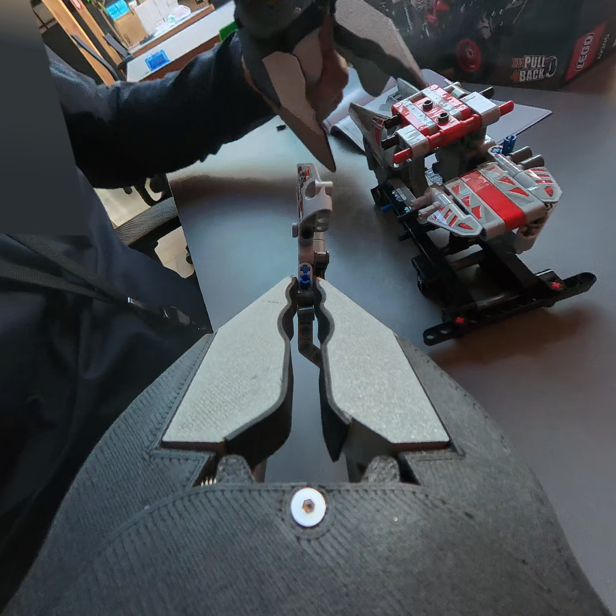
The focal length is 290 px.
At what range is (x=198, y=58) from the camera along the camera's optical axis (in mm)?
329

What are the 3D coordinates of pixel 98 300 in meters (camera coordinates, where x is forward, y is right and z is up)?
(0.246, -0.178, 0.007)

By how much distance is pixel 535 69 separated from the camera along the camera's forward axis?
269 millimetres

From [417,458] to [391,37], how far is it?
0.280m

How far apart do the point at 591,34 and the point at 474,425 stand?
0.364 m

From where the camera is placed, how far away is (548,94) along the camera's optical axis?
266 millimetres

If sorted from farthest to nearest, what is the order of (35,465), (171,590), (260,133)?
(260,133), (35,465), (171,590)

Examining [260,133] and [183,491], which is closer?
[183,491]

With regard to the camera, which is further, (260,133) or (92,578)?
(260,133)

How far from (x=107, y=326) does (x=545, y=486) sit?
0.994 ft

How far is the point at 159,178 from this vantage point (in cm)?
126.4

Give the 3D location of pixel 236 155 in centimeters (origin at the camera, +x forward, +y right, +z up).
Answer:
(45.4, -11.2, 23.9)

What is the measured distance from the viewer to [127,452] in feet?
0.202

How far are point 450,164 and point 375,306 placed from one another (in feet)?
0.309

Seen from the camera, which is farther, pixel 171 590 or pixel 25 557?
pixel 25 557

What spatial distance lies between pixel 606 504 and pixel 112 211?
328.4 cm

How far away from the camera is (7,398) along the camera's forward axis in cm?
18.4

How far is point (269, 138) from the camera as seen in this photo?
1.460 ft

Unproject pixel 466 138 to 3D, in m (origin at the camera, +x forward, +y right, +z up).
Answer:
(0.144, 0.079, 0.084)

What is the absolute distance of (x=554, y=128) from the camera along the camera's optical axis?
9.40 inches

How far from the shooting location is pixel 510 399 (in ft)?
0.467

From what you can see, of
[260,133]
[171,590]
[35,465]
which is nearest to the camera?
[171,590]

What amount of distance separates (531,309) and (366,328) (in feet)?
0.374
